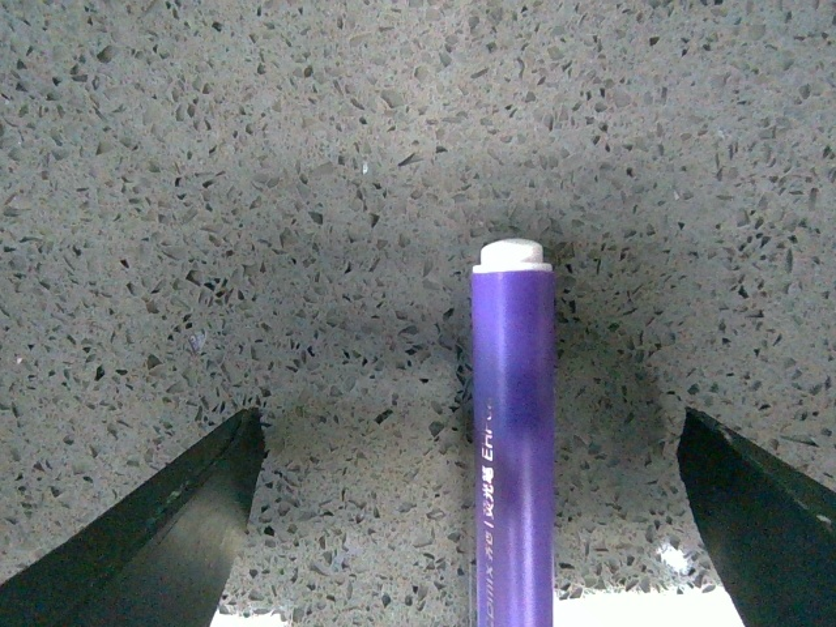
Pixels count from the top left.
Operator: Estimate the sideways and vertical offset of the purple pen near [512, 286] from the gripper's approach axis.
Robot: right: 0.008 m, then up: 0.028 m
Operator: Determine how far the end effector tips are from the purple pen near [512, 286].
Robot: 0.030 m
